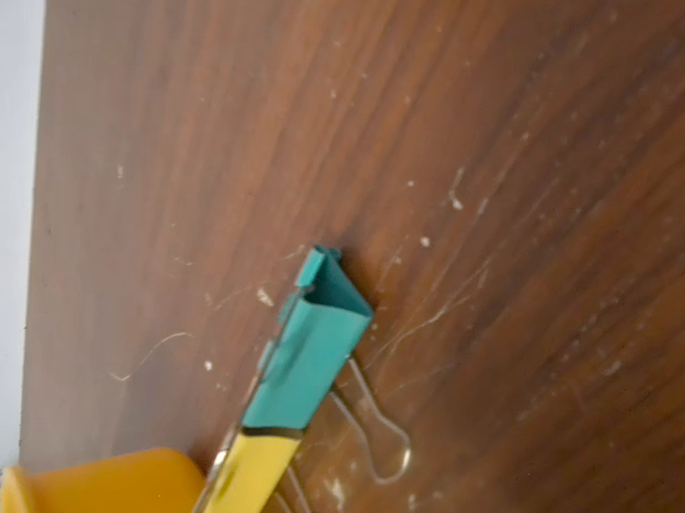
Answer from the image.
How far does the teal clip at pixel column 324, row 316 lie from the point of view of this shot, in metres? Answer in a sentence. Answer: From where the picture was taken, the teal clip at pixel column 324, row 316 is about 0.131 m away.
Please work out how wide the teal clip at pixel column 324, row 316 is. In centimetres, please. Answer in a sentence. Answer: A gripper closing on the teal clip at pixel column 324, row 316 needs an opening of about 2.1 cm.
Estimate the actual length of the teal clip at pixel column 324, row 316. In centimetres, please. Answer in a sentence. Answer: Measured along its longest side, the teal clip at pixel column 324, row 316 is about 5.4 cm.
